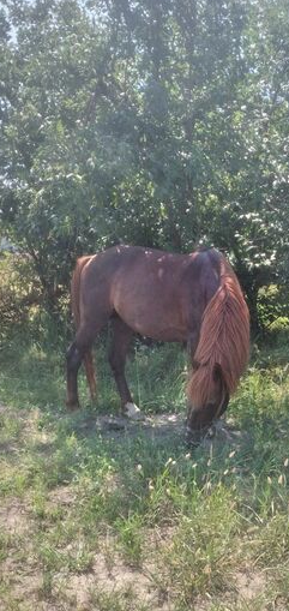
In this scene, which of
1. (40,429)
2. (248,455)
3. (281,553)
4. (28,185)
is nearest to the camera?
(281,553)

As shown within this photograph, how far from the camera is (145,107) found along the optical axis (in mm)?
5465

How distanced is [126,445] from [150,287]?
1344 millimetres

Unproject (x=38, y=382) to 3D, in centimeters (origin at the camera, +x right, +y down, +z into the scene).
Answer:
(-103, 75, 581)

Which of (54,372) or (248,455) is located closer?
(248,455)

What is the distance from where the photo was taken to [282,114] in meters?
5.83

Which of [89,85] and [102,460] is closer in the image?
[102,460]

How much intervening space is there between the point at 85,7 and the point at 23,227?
2466mm

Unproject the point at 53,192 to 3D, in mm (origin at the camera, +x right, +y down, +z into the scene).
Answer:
(-870, -1066, 5915)

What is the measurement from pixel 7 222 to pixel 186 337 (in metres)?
3.92

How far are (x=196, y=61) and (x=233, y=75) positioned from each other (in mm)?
354

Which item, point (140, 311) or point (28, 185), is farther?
point (28, 185)

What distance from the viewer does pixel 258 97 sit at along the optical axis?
5.88 metres

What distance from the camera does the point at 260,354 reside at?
6275 millimetres

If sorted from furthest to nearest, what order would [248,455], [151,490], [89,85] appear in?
[89,85], [248,455], [151,490]

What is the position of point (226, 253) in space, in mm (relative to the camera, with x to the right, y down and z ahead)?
(916, -570, 6789)

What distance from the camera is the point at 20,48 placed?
6.77 metres

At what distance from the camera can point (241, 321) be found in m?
3.97

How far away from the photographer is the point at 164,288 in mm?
4671

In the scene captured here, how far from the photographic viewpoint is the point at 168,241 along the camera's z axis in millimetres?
6821

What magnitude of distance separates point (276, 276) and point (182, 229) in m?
1.15

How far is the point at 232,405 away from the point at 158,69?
306 centimetres

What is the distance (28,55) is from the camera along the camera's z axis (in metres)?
6.68
